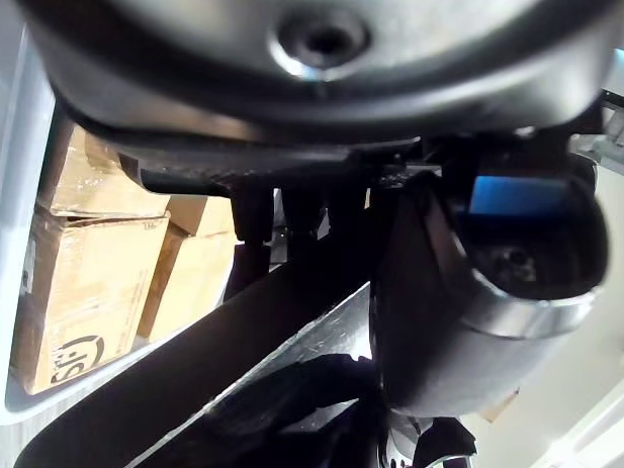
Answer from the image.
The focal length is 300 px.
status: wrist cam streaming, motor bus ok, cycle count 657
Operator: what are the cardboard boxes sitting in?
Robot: A pale bin or tray with a raised rim
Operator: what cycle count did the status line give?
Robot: The status line gave a cycle count of 657.
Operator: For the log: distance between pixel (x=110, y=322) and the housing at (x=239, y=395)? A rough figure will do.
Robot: 450 millimeters
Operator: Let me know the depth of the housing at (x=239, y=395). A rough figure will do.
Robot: 83 millimeters
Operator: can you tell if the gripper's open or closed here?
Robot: No, it's too dark and cluttered around the gripper to tell.
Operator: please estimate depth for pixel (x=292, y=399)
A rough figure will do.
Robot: 95 millimeters
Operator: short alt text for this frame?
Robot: Close-up of dark robot hardware beside cardboard boxes
